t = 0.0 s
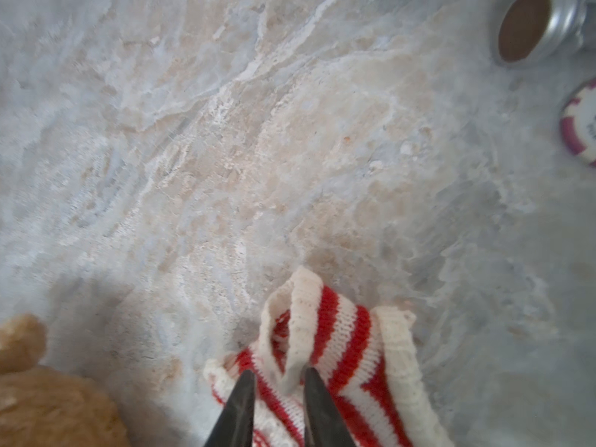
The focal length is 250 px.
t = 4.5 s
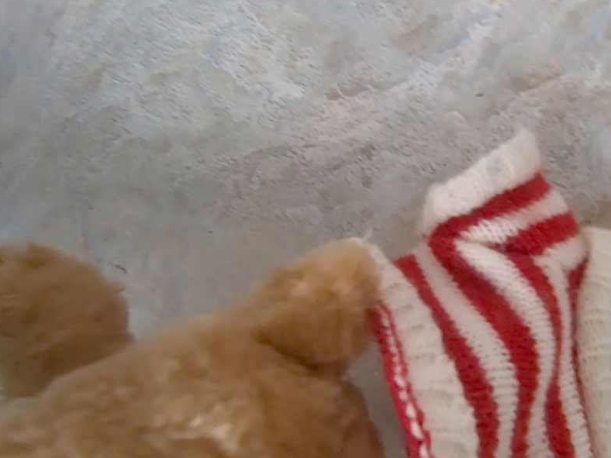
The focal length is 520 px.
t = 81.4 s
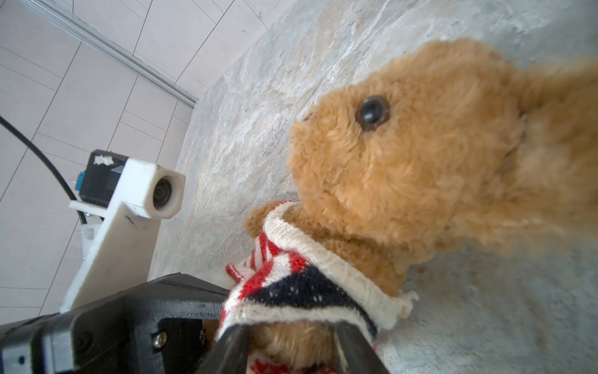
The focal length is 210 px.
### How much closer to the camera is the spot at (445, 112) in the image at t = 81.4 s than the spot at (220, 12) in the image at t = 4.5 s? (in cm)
23.5 centimetres

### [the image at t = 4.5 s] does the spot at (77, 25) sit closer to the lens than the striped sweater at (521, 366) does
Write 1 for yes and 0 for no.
0

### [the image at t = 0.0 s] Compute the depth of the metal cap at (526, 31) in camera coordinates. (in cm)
about 12.2 centimetres

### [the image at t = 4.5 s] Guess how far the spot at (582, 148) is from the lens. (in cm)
about 18.0 centimetres

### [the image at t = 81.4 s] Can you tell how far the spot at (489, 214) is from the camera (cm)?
about 7.7 centimetres

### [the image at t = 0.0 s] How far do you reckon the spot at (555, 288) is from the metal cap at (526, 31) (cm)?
about 10.3 centimetres

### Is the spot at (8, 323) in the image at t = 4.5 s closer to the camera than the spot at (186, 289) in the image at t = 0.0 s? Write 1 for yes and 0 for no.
0

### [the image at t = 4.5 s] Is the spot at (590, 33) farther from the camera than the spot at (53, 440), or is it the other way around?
the spot at (590, 33)

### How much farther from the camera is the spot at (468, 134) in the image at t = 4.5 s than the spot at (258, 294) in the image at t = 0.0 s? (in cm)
7.1 centimetres

